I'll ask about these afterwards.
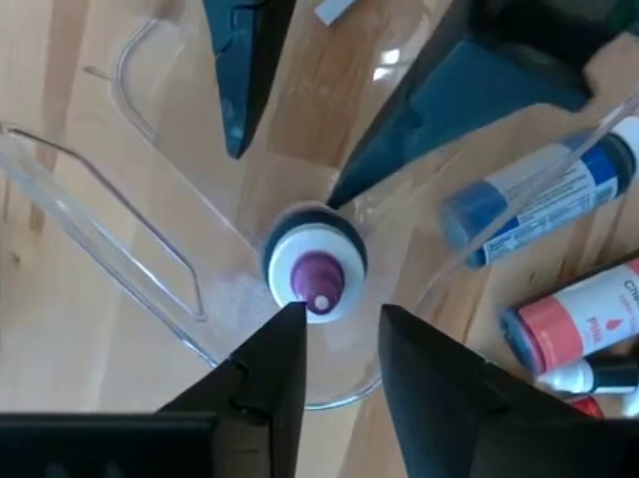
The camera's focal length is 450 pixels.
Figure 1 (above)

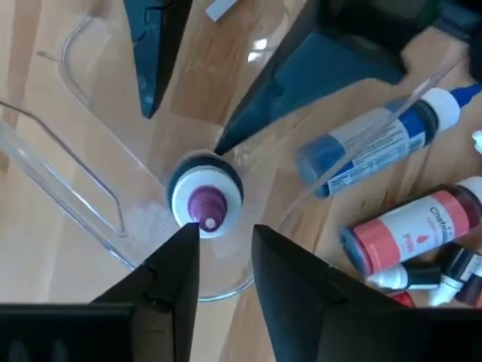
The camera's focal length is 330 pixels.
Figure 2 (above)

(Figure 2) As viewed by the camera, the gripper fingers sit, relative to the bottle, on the left.
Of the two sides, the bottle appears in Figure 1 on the right.
